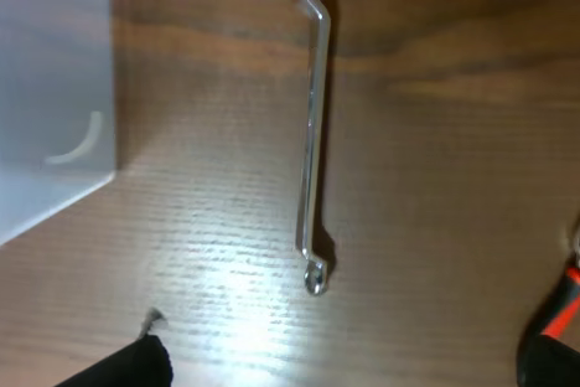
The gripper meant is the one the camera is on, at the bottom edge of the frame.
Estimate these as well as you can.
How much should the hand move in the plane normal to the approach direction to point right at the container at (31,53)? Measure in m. left: 0.150 meters / up: 0.065 meters
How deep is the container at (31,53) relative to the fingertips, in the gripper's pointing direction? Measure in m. 0.134 meters
